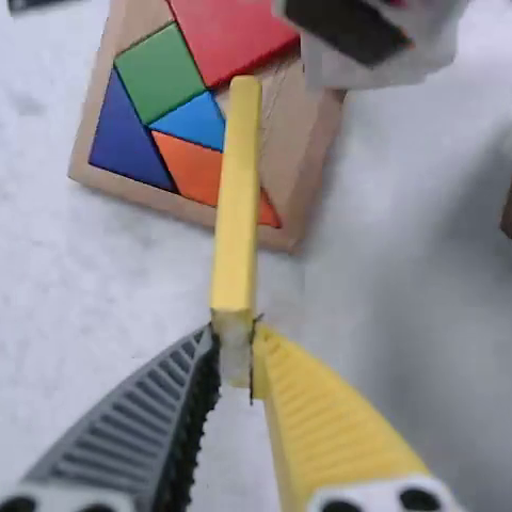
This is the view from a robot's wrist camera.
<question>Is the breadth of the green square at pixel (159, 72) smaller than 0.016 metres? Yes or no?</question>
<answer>No.</answer>
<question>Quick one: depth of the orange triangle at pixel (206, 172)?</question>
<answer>Approx. 0.232 metres.</answer>
